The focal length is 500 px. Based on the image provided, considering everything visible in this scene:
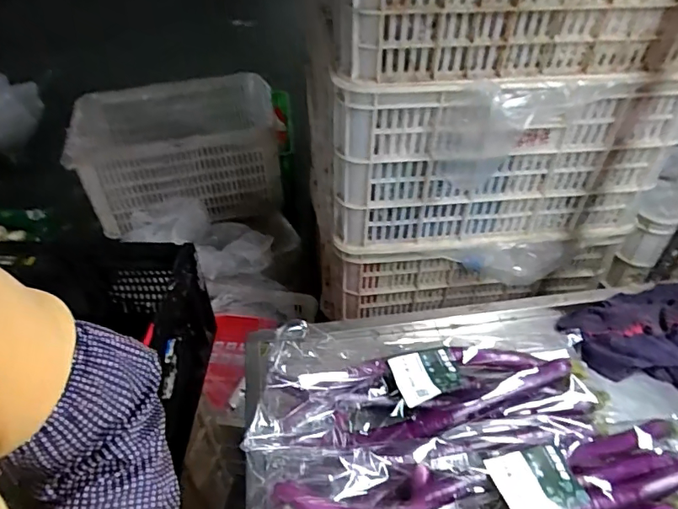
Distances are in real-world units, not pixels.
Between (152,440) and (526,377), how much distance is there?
41.0cm

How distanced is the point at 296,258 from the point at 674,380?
1144 mm

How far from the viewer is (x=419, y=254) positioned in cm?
96.0

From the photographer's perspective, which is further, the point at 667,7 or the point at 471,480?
the point at 667,7

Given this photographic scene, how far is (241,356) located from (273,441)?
81.2cm

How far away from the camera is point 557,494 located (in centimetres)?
45.2

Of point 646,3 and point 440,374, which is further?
point 646,3

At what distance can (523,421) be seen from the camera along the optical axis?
56.0 centimetres

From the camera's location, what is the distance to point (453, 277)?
1043 mm

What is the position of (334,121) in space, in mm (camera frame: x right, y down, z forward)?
(-7, -223, 835)

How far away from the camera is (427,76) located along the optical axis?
74.5cm

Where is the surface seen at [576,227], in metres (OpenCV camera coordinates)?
(0.471, -0.054, 0.984)

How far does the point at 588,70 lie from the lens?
2.560 feet

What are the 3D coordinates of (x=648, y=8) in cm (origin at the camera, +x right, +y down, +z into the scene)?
(44.8, -35.5, 71.8)

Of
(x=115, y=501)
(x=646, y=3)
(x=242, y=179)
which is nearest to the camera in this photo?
(x=115, y=501)

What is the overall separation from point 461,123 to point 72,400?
64.9 centimetres

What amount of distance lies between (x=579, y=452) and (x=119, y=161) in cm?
144.5

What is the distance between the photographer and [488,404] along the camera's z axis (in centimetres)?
56.1

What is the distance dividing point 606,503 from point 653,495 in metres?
0.05

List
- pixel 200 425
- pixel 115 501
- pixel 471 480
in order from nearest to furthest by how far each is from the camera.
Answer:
pixel 115 501 → pixel 471 480 → pixel 200 425

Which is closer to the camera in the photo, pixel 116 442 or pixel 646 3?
pixel 116 442

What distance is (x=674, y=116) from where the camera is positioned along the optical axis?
84.0cm

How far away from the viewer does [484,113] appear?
75.2 centimetres
